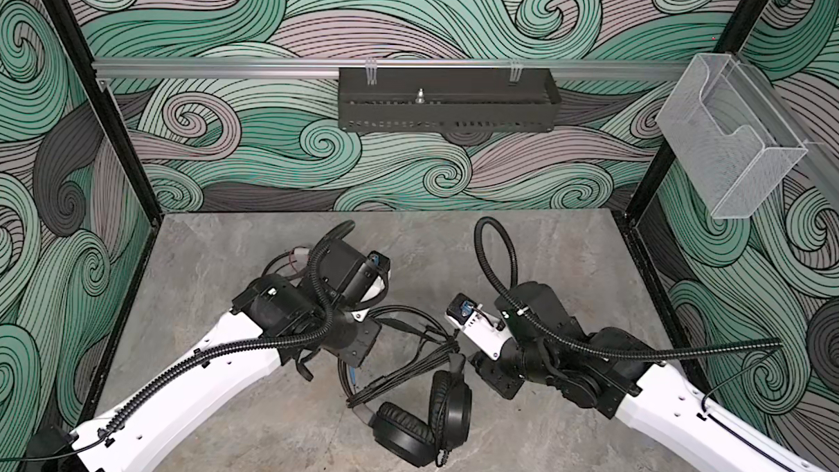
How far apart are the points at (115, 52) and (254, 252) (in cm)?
48.7
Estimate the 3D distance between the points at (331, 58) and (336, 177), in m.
0.296
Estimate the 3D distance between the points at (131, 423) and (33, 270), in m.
0.567
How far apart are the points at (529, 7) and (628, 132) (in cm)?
40.0
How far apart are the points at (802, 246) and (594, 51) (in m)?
0.493
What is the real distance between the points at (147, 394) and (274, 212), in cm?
86.8
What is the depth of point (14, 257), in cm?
80.2
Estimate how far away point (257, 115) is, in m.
1.077
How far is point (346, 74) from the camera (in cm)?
97.0
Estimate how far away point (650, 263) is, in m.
1.228
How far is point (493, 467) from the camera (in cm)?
85.2
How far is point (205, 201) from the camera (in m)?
1.260
